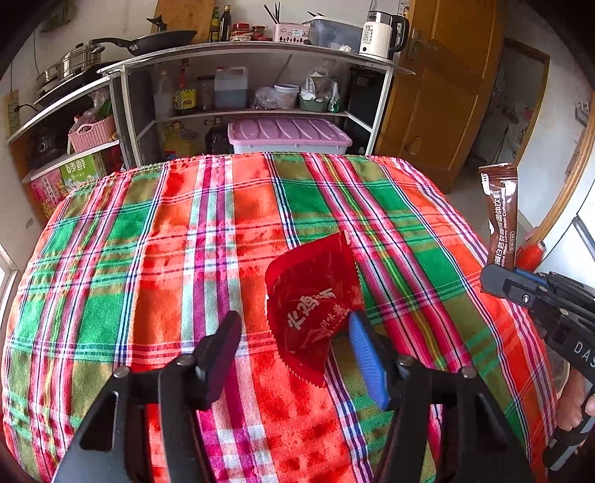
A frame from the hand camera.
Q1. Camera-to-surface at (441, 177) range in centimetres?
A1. Somewhere near 125.0 cm.

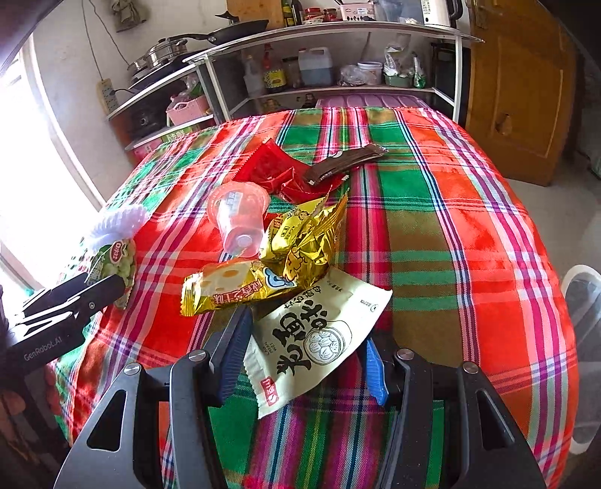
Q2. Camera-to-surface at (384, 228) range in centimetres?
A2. Somewhere near 15.2 cm.

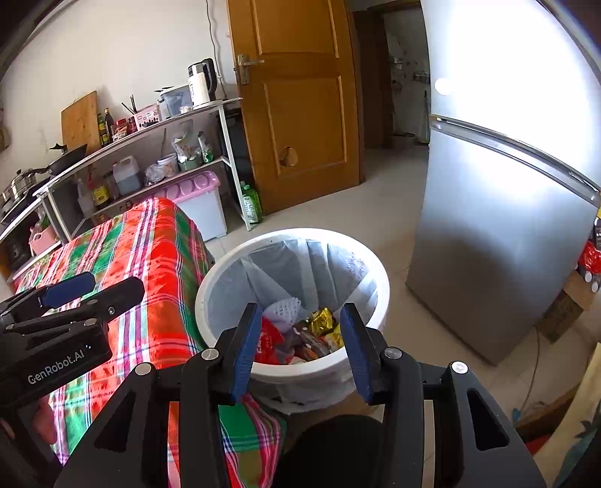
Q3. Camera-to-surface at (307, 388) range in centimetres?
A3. Somewhere near 21.1 cm.

